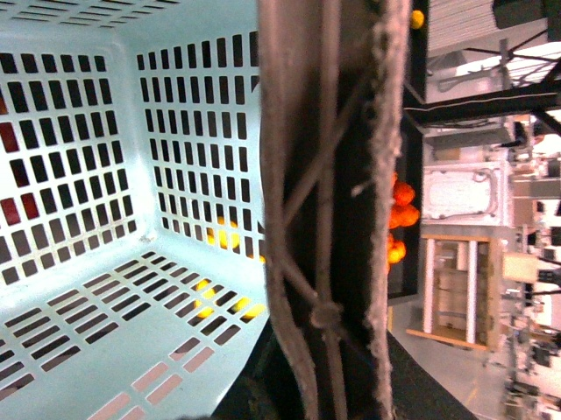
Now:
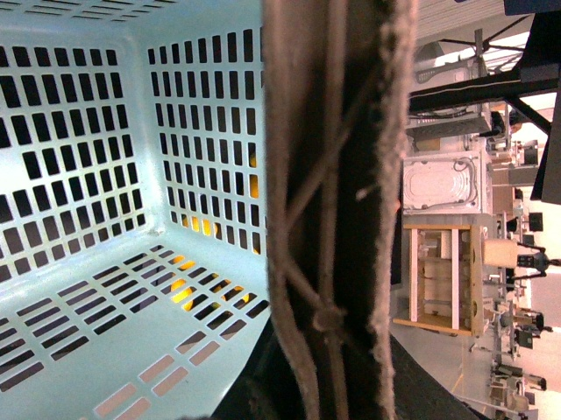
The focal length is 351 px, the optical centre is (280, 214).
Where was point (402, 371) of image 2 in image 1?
on the gripper
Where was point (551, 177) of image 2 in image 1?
out of view
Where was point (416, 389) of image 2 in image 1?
on the gripper
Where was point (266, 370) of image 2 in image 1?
on the gripper
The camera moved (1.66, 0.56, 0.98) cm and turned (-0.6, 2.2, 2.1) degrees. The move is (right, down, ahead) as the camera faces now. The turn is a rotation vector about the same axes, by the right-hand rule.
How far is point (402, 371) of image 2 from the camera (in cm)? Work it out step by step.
Match in image 1: it moves with the camera, so can't triangulate
Estimated depth ≈ 6.1 cm
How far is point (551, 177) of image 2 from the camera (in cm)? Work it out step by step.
Match in image 1: out of view, so can't triangulate
Estimated depth ≈ 66.5 cm
